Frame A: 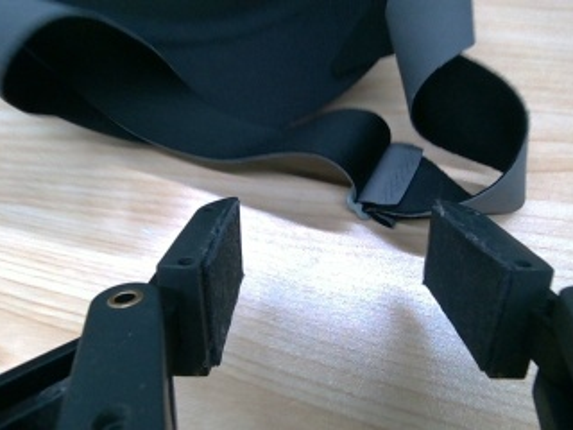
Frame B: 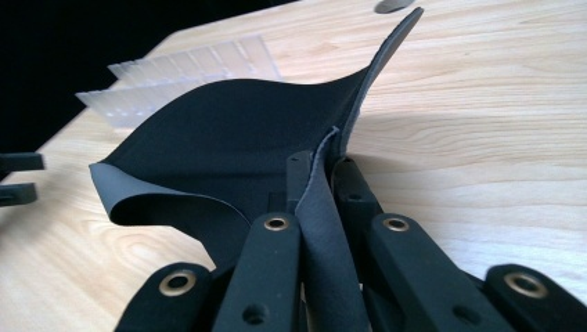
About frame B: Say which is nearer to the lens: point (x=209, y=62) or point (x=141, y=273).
point (x=141, y=273)
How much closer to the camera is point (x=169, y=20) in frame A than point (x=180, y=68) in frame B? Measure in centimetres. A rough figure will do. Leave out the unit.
18
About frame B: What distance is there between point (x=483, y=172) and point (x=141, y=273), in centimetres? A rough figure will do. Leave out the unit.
25
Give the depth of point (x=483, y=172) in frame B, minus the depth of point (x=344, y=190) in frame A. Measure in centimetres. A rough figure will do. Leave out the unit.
3
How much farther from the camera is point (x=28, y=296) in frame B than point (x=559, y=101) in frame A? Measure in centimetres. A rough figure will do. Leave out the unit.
11
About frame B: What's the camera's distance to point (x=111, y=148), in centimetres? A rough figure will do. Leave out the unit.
42
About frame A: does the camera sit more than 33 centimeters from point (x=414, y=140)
No.
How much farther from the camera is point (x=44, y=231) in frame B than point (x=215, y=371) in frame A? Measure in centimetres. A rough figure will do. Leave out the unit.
22
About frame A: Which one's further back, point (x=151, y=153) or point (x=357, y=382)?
point (x=151, y=153)
